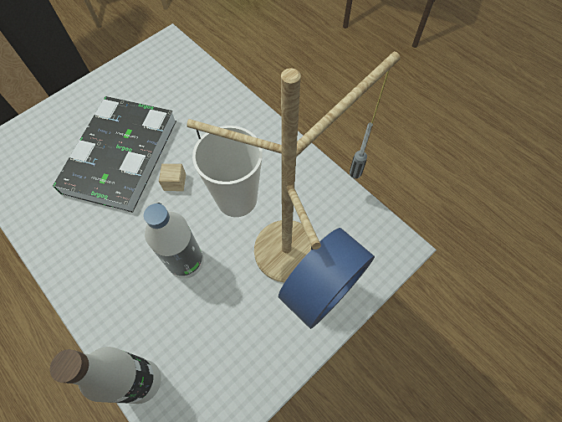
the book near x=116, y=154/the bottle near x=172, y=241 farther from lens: book
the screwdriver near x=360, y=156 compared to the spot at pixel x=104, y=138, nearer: screwdriver near x=360, y=156
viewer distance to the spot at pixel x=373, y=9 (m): 2.266
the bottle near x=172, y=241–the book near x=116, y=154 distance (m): 0.282
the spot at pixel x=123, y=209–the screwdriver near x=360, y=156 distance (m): 0.420
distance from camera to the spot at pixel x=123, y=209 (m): 0.718
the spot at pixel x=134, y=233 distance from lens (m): 0.699
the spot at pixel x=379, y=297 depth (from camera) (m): 0.649
